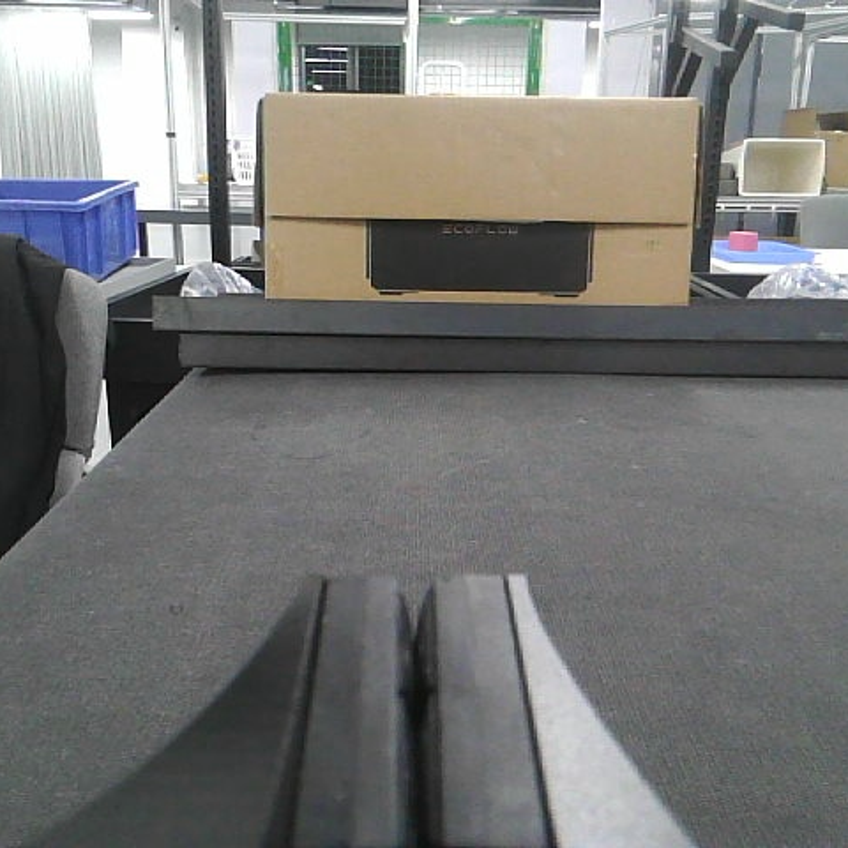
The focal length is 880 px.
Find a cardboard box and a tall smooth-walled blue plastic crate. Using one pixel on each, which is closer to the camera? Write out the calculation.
Cardboard box: pixel (405, 198), depth ≈ 95.0 cm
Tall smooth-walled blue plastic crate: pixel (52, 216), depth ≈ 143.3 cm
Compare the depths: 95.0 < 143.3
Answer: cardboard box
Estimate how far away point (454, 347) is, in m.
0.922
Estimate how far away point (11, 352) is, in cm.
104.1
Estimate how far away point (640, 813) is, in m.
0.073
